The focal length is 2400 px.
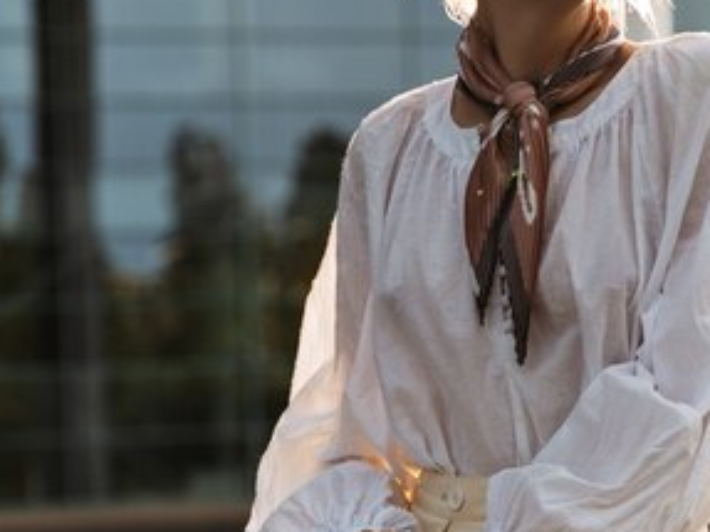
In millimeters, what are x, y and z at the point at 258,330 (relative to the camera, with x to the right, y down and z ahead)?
(-1400, 934, 34945)

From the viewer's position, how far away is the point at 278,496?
2.64m

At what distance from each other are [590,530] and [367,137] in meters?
0.67

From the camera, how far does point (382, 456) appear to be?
2588mm

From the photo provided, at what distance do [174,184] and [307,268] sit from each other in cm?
250

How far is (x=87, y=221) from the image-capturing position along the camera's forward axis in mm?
34320

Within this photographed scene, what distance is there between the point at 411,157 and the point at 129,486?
105 ft

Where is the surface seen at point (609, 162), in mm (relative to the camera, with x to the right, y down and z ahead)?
(254, -103, 2383)

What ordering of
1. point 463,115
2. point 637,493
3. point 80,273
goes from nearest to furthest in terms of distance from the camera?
1. point 637,493
2. point 463,115
3. point 80,273

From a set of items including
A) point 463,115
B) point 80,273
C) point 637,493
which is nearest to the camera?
point 637,493

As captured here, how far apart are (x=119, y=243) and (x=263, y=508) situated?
105 ft

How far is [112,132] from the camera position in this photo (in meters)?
34.5

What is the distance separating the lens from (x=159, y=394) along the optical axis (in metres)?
34.5

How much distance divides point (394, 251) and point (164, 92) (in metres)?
32.4

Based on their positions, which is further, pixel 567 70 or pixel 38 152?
pixel 38 152

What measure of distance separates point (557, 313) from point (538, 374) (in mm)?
67

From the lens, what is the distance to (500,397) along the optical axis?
7.93 ft

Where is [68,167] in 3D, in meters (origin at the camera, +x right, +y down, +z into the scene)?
(-4.09, -1.41, 34.34)

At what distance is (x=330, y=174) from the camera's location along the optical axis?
35033mm

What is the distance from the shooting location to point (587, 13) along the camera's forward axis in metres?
2.52

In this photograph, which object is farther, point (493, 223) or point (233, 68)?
point (233, 68)

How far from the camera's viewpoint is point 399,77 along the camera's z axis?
3511 centimetres

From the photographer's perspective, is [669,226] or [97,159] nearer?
[669,226]
